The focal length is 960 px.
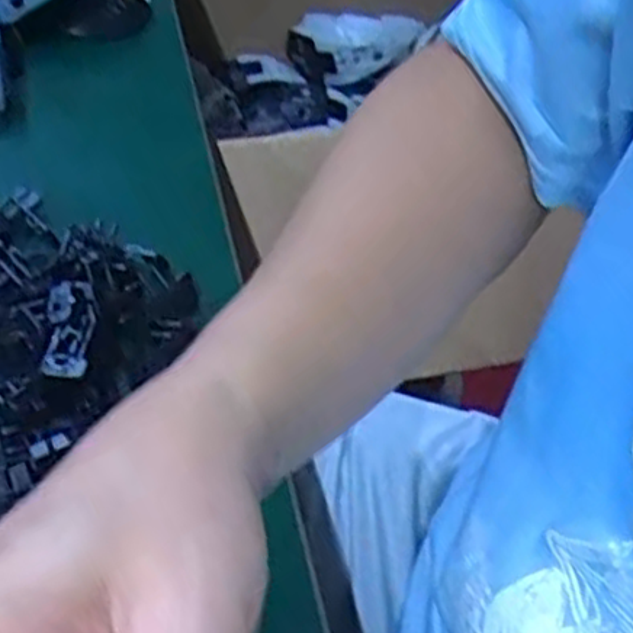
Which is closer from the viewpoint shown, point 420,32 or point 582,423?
point 582,423

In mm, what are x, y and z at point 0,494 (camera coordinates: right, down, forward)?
(-129, 73, 389)

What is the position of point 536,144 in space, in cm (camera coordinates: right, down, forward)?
(8.3, -6.5, 36.3)

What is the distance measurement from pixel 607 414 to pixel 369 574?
0.628 ft

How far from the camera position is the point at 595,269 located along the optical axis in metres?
0.352

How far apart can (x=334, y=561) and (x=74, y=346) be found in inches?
7.02

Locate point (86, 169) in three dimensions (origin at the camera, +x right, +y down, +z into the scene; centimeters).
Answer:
(-15.6, -10.0, 65.0)

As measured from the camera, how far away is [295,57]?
3.227ft

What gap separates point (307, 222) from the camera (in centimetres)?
35.5

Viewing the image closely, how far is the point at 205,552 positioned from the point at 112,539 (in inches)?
0.88

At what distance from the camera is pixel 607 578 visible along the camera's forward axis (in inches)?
13.62

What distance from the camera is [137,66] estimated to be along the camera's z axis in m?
0.667

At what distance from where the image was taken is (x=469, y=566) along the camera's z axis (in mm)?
383

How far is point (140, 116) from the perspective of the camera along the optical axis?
670 millimetres

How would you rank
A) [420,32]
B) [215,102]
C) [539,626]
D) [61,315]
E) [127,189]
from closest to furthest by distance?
[539,626] → [61,315] → [127,189] → [215,102] → [420,32]

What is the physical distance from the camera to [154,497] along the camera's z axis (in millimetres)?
235

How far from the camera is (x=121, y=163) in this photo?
667mm

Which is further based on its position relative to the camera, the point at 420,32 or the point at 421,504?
the point at 420,32

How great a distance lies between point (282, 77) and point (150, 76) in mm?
297

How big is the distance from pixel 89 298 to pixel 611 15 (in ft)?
0.850

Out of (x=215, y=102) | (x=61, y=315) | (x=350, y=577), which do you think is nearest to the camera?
(x=61, y=315)

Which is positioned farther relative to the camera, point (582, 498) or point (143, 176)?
point (143, 176)

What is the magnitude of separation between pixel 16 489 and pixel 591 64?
277mm
